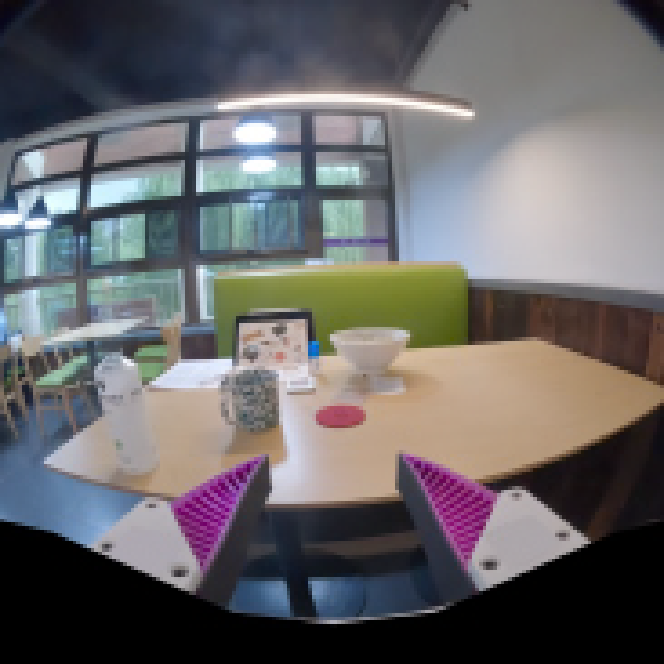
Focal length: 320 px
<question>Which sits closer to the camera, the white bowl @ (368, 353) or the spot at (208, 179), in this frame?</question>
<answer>The white bowl @ (368, 353).</answer>
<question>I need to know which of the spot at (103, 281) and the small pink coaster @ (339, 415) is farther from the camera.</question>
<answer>The spot at (103, 281).</answer>
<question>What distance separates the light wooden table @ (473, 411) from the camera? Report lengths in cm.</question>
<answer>53.1 cm.</answer>
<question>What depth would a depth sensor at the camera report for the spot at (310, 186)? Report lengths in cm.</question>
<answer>329.1 cm.</answer>
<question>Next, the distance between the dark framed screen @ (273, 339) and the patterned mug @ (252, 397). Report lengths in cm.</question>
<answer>47.9 cm.</answer>
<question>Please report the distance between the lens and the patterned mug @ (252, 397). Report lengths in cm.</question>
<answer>49.5 cm.</answer>
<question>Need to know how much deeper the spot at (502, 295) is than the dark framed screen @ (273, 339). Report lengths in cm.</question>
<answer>34.3 cm.</answer>
